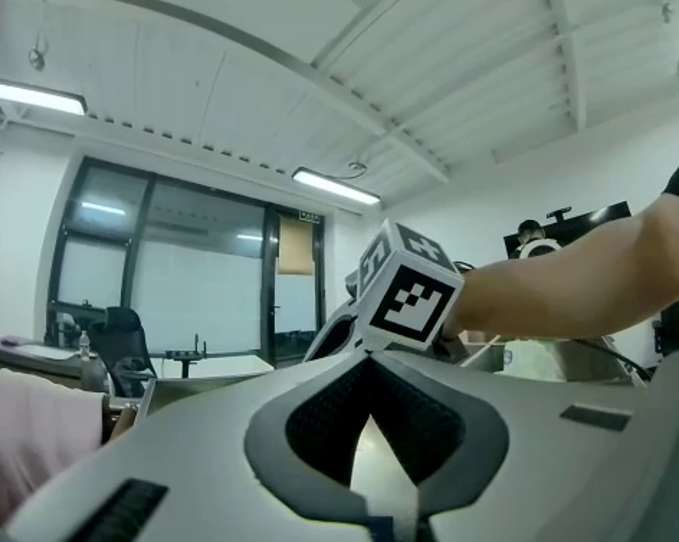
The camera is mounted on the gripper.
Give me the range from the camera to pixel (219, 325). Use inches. It's roughly 103 inches from the lens.
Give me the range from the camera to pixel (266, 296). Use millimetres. Close to 3007 millimetres.
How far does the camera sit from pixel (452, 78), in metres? 1.30 metres.
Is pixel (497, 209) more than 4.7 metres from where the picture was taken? No.
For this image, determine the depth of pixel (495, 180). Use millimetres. I'd say 2187 millimetres.
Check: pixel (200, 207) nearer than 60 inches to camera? No.
